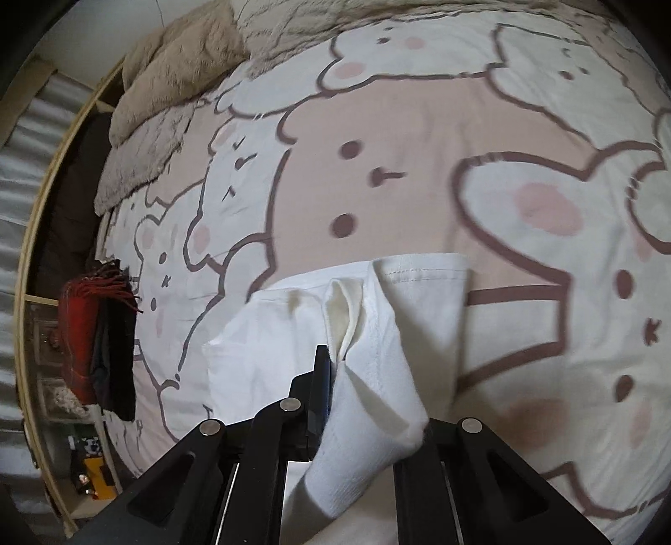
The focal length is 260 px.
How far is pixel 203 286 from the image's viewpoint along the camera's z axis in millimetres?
313

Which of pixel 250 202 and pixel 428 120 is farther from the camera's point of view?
pixel 250 202

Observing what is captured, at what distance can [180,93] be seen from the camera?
41.2 centimetres

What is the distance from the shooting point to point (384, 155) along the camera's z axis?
0.222 metres

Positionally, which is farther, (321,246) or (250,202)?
(250,202)

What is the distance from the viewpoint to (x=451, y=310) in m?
0.164

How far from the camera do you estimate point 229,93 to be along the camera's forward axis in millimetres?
404

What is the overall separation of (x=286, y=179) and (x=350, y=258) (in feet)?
0.434

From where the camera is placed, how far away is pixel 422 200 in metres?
0.200

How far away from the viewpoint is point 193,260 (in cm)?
33.7

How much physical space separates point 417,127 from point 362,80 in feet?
0.397

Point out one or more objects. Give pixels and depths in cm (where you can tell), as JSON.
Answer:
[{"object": "white cloth", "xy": [369, 377]}, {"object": "garment", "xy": [294, 336], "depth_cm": 20.8}]

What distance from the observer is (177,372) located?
31.2cm

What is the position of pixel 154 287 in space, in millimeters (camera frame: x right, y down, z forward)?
(-333, 1, 383)

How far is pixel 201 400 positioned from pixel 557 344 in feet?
1.254

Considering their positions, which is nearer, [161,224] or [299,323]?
[299,323]

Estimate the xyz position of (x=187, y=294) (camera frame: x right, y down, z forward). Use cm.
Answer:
(-22.0, 1.0, 33.0)

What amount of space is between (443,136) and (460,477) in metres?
0.251
